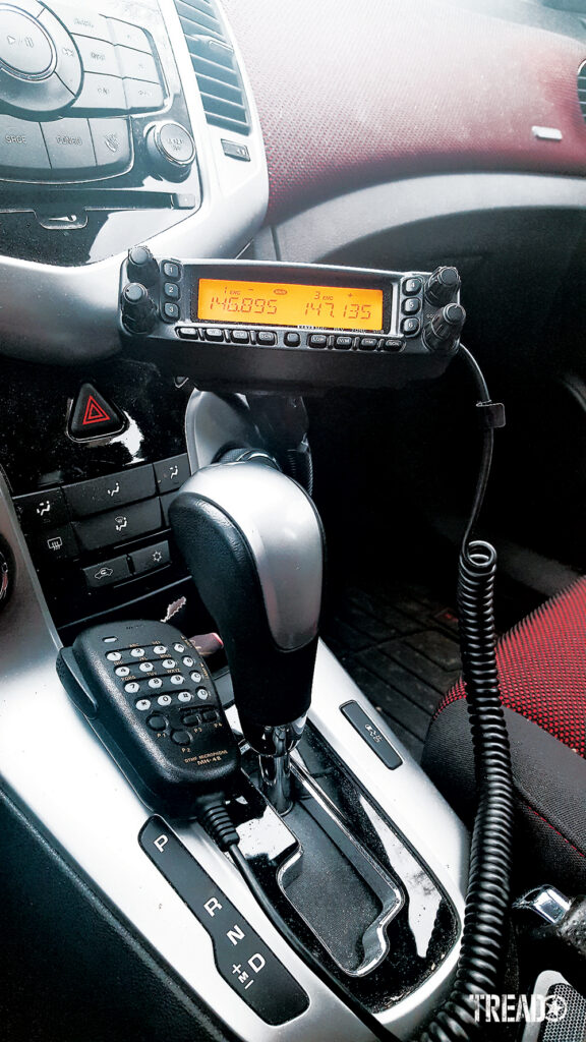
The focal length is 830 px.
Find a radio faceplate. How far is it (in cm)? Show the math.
Position in the image: (283, 322)
Edges: (120, 315), (458, 332)
Size in the image = √((458 - 120)² + (332 - 315)²) = 338 px
Real size ≈ 15.6 cm
Distance = focal length · real size / size in the image = 830 · 15.6 / 338 = 38.3 cm
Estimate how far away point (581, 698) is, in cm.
44.7
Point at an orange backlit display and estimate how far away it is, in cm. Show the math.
Position in the image: (289, 303)
Edges: (199, 299), (381, 309)
Size in the image = √((381 - 199)² + (309 - 299)²) = 182 px
Real size ≈ 8.4 cm
Distance = focal length · real size / size in the image = 830 · 8.4 / 182 = 38.3 cm
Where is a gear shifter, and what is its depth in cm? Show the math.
Position in the image: (257, 599)
Edges: (236, 465), (289, 809)
Size in the image = √((289 - 236)² + (809 - 465)²) = 348 px
Real size ≈ 14.4 cm
Distance = focal length · real size / size in the image = 830 · 14.4 / 348 = 34.3 cm
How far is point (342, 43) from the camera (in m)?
0.534
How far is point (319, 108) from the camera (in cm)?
51.4
